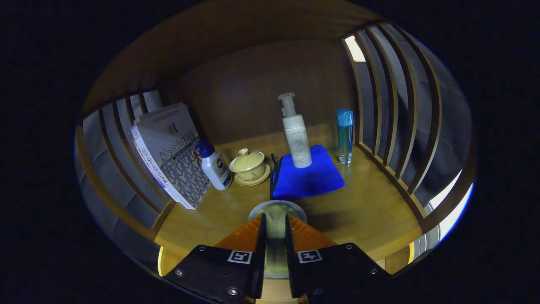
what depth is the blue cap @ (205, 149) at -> around 0.265 m
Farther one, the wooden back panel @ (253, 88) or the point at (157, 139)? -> the wooden back panel @ (253, 88)
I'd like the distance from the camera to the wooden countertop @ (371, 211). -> around 0.170 m
